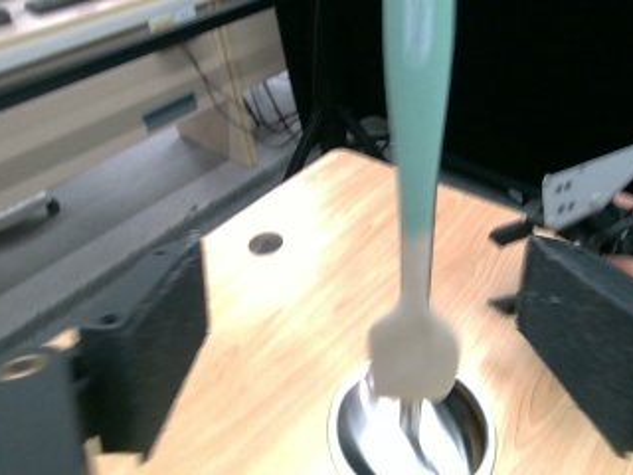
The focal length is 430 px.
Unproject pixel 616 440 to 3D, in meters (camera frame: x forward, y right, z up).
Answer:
(0.072, 0.051, -0.034)

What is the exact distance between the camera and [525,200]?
153.9 centimetres

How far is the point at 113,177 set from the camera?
196.3 centimetres

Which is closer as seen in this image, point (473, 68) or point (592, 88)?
point (592, 88)

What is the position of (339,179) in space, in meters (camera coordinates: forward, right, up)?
(0.692, 0.037, 0.094)

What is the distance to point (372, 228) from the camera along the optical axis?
1.952ft

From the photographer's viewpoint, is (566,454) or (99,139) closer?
(566,454)

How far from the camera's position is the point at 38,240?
167.6 cm

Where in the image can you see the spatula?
(418, 179)

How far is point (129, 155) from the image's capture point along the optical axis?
2.095m

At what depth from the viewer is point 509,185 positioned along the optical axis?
153.6 cm

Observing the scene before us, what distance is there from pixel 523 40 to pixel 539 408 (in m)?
1.175

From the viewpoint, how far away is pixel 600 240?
324 millimetres

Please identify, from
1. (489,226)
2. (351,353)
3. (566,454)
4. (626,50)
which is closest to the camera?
(566,454)

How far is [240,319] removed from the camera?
0.504 metres

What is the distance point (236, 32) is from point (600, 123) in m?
1.270

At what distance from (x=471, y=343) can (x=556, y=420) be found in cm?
9.9

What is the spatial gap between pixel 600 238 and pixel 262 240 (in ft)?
1.338
